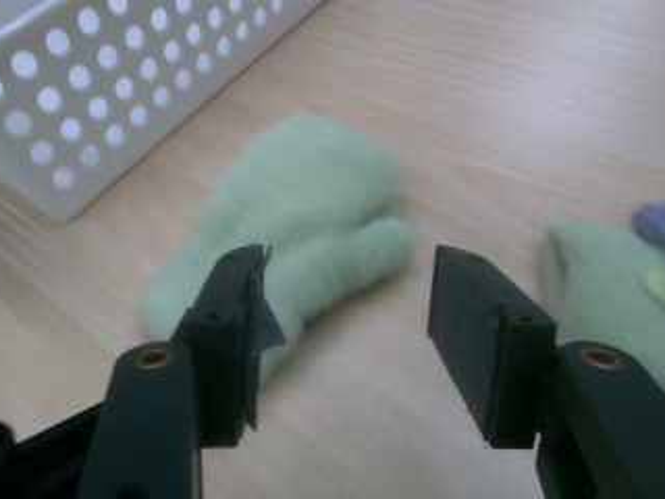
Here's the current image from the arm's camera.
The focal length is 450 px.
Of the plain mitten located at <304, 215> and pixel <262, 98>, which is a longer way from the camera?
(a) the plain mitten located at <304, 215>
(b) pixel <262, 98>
b
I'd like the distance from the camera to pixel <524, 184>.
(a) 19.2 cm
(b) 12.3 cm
a
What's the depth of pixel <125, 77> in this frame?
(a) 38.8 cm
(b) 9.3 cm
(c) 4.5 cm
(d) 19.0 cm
d
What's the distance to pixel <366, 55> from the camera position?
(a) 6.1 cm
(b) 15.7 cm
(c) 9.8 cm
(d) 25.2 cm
d
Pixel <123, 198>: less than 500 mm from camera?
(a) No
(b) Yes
b
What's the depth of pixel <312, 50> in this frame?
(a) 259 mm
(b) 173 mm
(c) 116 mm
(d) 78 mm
a
